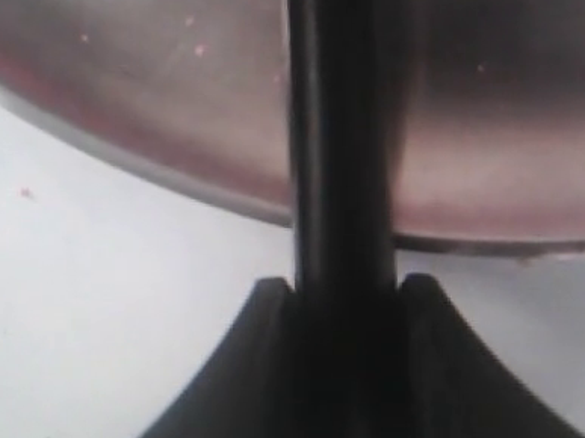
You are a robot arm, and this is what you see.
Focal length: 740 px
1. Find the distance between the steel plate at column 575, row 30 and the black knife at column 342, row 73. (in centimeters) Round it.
3 cm
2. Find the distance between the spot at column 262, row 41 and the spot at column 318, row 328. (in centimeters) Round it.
4 cm
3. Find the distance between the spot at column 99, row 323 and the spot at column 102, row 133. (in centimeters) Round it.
4 cm
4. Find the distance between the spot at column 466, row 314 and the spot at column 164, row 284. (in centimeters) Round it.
6 cm
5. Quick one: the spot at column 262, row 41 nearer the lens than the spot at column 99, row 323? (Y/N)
Y
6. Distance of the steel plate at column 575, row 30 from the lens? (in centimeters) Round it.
10 cm
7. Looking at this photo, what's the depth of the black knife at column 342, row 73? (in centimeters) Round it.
10 cm
